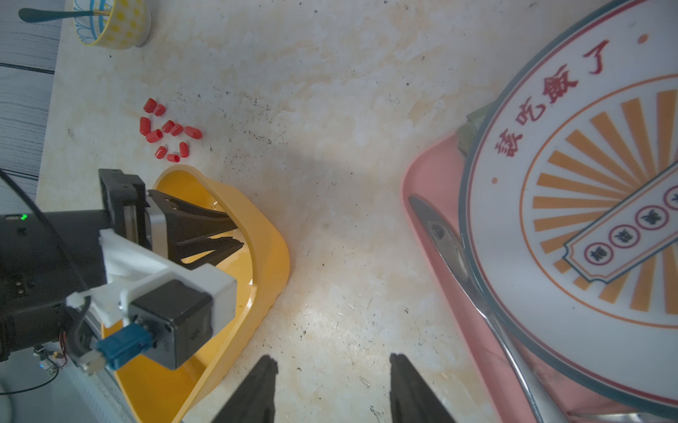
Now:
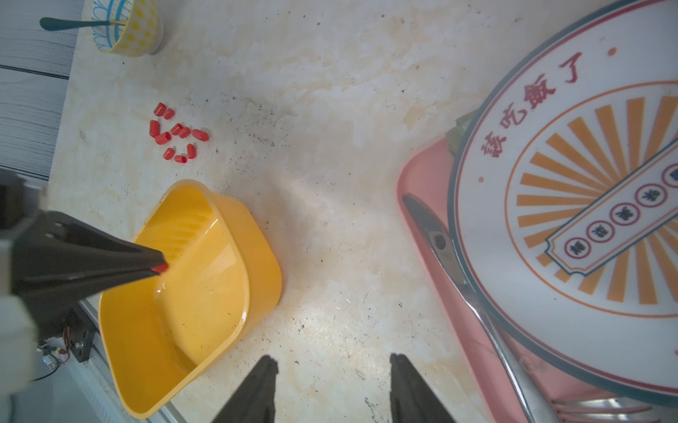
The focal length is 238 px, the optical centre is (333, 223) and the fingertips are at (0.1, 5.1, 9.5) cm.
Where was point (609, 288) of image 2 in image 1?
[633, 296]
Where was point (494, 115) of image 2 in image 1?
[510, 110]
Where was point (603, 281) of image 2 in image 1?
[626, 289]
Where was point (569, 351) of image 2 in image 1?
[584, 362]
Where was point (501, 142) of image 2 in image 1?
[517, 140]
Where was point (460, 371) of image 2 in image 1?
[470, 380]
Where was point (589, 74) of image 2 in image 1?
[616, 64]
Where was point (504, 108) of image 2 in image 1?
[521, 102]
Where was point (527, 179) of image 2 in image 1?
[544, 180]
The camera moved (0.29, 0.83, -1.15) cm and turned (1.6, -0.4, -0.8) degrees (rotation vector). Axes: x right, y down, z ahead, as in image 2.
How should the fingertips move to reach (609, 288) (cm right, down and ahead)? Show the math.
Same point in image 1: (633, 296)
Lens distortion: small
Without the rotation = (633, 296) rotated by (-1.6, 0.4, 0.8) degrees = (639, 308)
Disparity in x = 639 − 609 = 30 px
Pixels from centre = 639 − 333 = 306 px
Depth = (focal length × move right − pixels from centre × move ahead) / disparity = (238 × 0.29 − 306 × (-1.15)) / 30 = (69.02 − (-351.9)) / 30 = 420.92 / 30 = 14.0 cm
Right of the camera ≈ 16.3 cm
Down from the camera ≈ 3.5 cm
From the fingertips = (right, down, depth) − fingertips = (16.3, 3.5, 14.0) − (0.1, 5.1, 9.5) = (16.2, -1.6, 4.5) cm
Between the fingers? no
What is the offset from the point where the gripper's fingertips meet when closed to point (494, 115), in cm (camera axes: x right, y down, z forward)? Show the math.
Same point in image 1: (510, 110)
Lens distortion: small
Without the rotation = (510, 110) rotated by (-1.6, 0.4, 0.8) degrees = (512, 120)
Disparity in x = 512 − 494 = 18 px
Pixels from centre = 512 − 333 = 179 px
Depth = (focal length × move right − pixels from centre × move ahead) / disparity = (238 × 0.29 − 179 × (-1.15)) / 18 = (69.02 − (-205.85)) / 18 = 274.87 / 18 = 15.3 cm
Right of the camera ≈ 10.4 cm
Down from the camera ≈ -6.5 cm
From the fingertips = (right, down, depth) − fingertips = (10.4, -6.5, 15.3) − (0.1, 5.1, 9.5) = (10.3, -11.6, 5.8) cm
Between the fingers? no
